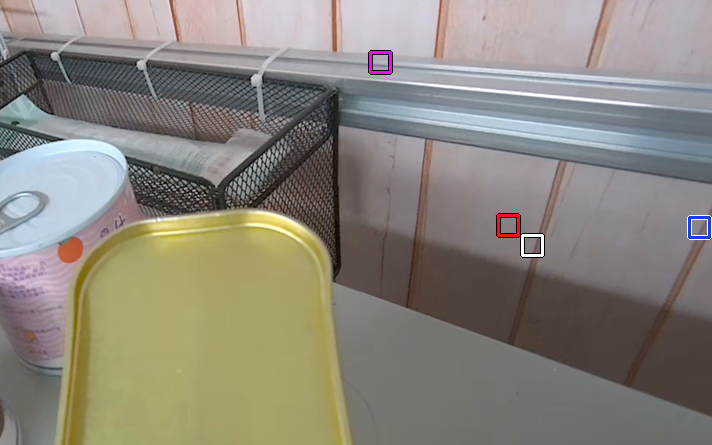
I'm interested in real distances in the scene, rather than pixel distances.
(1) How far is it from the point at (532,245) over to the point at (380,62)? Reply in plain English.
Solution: approx 145 mm
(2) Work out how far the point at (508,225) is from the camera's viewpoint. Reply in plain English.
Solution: That's 369 mm.
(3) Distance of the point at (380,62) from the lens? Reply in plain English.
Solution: The camera is 326 mm from the point at (380,62).
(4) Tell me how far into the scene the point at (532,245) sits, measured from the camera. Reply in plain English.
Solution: The point at (532,245) sits about 369 mm away.
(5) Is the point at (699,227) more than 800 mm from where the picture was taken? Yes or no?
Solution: no
